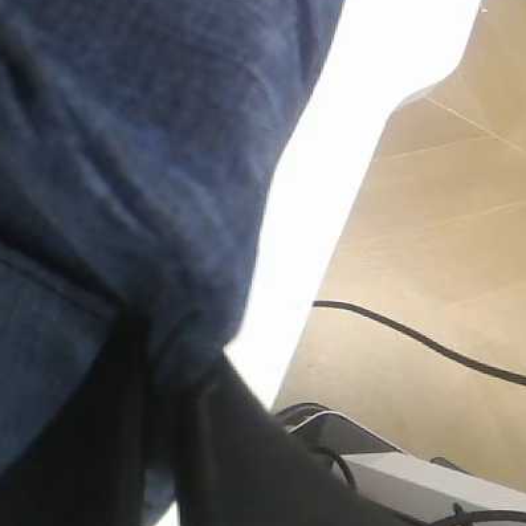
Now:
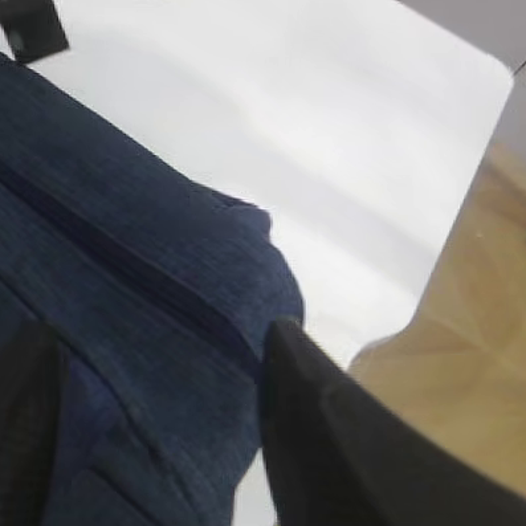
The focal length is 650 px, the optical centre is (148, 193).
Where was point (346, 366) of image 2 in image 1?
[380, 134]
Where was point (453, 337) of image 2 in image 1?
[459, 124]
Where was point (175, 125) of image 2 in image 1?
out of view
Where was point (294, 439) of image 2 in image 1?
on the gripper
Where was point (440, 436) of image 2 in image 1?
[448, 227]
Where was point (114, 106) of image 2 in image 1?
out of view
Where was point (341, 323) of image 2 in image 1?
[369, 80]
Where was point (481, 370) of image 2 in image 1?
[489, 155]
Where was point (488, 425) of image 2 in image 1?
[497, 210]
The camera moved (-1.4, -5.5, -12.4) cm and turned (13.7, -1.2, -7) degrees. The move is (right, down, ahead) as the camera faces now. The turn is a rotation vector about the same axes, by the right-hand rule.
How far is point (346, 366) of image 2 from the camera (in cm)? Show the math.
Same point in image 1: (380, 134)
Lens distortion: small
With the camera's turn undone = (380, 134) rotated by (-13.7, 1.2, 7) degrees = (394, 320)
Parallax in x = 394 − 346 = 48 px
Pixels from centre = 394 − 148 = 246 px
Depth = (focal length × move right − pixels from centre × move ahead) / parallax = (650 × (-1.4) − 246 × (-12.4)) / 48 = (-910 − (-3050.4)) / 48 = 2140.4 / 48 = 44.6 cm
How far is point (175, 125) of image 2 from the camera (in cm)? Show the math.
Same point in image 1: out of view, so can't triangulate
Depth ≈ 54.1 cm
